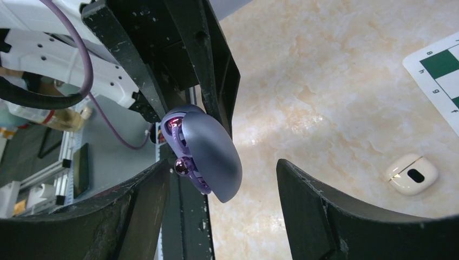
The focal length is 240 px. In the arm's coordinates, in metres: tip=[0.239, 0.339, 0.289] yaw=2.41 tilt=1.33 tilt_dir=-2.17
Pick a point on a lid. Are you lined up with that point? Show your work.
Lid: at (211, 157)
Spot straight below the gripper: (223, 163)
Offset right in the picture ≈ 0.005 m (measured parallel to the ground, though from here the point appears left of the landing spot)
Offset up in the picture ≈ -0.002 m
Picture right, in the arm's axes = (cos(yaw), sin(yaw)) = (cos(2.41), sin(2.41)) = (-0.744, 0.668)
Picture up, in the arm's axes = (-sin(yaw), cos(yaw)) = (-0.668, -0.744)
Move = offset right * picture right + offset up * picture up = 0.005 * (-0.744, 0.668) + (-0.002) * (-0.668, -0.744) = (-0.002, 0.005) m
Target = tip + move = (0.239, 0.339) + (-0.002, 0.005) = (0.237, 0.344) m
Distance to move = sqrt((-0.002)^2 + 0.005^2) = 0.005 m
Lined up (within 0.02 m)? 0.005 < 0.02, so yes
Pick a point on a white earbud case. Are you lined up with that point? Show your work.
White earbud case: at (413, 174)
Spot straight below the gripper: (223, 163)
Offset right in the picture ≈ 0.143 m
Offset up in the picture ≈ 0.031 m (measured parallel to the ground, though from here the point appears below the landing spot)
Picture right, in the arm's axes = (cos(yaw), sin(yaw)) = (cos(2.41), sin(2.41)) = (-0.744, 0.668)
Picture up, in the arm's axes = (-sin(yaw), cos(yaw)) = (-0.668, -0.744)
Move = offset right * picture right + offset up * picture up = 0.143 * (-0.744, 0.668) + 0.031 * (-0.668, -0.744) = (-0.127, 0.072) m
Target = tip + move = (0.239, 0.339) + (-0.127, 0.072) = (0.112, 0.411) m
Distance to move = sqrt((-0.127)^2 + 0.072^2) = 0.146 m
Lined up (within 0.02 m)? 0.146 >= 0.02, so no
